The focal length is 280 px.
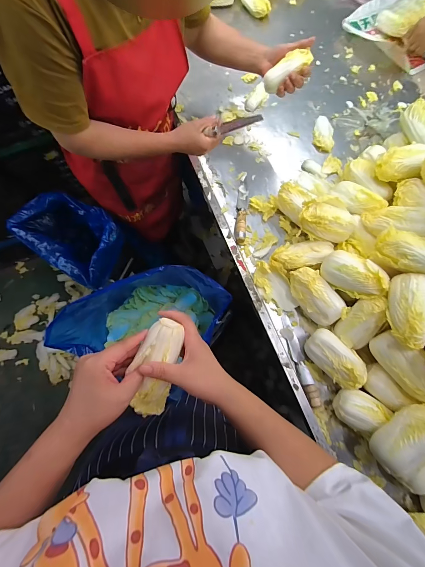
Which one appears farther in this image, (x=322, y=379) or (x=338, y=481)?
(x=322, y=379)

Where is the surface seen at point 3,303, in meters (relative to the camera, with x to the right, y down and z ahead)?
(-1.131, 0.110, 1.499)

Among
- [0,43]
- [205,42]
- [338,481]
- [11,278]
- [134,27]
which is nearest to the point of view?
[338,481]

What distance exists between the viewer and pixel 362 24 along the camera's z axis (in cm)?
92.9

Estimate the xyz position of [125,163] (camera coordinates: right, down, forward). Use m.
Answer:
(-0.240, -0.330, 0.760)

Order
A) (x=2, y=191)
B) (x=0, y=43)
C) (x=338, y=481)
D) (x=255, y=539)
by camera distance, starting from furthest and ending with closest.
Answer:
(x=2, y=191) > (x=0, y=43) > (x=338, y=481) > (x=255, y=539)

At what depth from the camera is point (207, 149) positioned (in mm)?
634

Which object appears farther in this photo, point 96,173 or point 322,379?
point 96,173

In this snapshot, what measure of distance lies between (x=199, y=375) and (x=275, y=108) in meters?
0.839

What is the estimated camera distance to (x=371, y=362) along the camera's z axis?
1.945 feet

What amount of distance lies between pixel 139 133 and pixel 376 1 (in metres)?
0.982

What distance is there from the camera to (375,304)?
1.830ft

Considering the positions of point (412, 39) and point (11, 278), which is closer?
point (412, 39)

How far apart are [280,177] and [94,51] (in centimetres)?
50.2

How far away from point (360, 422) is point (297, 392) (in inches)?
4.89

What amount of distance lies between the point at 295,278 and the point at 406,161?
1.190 feet

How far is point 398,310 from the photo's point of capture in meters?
0.519

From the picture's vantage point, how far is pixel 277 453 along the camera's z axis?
13.62 inches

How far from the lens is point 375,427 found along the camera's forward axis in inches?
21.24

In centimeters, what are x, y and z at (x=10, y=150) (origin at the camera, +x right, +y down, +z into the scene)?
(-76.0, -50.0, 104.2)

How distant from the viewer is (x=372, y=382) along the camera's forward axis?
57.1 centimetres

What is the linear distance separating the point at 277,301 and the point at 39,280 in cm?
142.0

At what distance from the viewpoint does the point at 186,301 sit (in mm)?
933
